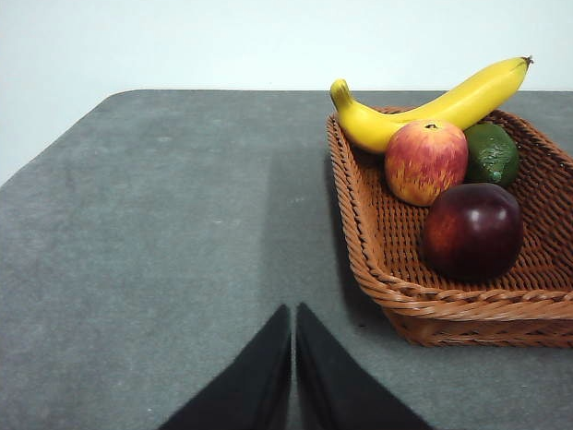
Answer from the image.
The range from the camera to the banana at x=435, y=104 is 40.5 centimetres.
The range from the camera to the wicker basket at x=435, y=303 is 20.4 centimetres.
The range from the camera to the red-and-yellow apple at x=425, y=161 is 33.8 centimetres.
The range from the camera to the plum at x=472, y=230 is 26.2 centimetres.
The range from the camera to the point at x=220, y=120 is 58.6 centimetres.
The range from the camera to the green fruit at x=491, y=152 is 36.1 centimetres.
